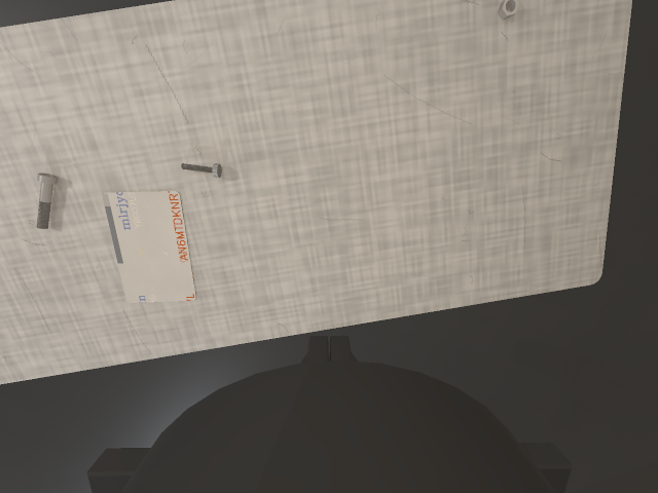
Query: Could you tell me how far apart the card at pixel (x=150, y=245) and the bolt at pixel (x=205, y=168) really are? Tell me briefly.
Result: Estimated: 2.9 inches.
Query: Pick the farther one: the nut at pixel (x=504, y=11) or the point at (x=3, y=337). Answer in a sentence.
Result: The more distant is the point at (x=3, y=337).
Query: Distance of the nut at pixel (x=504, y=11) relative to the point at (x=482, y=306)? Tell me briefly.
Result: Looks like 8.3 inches.
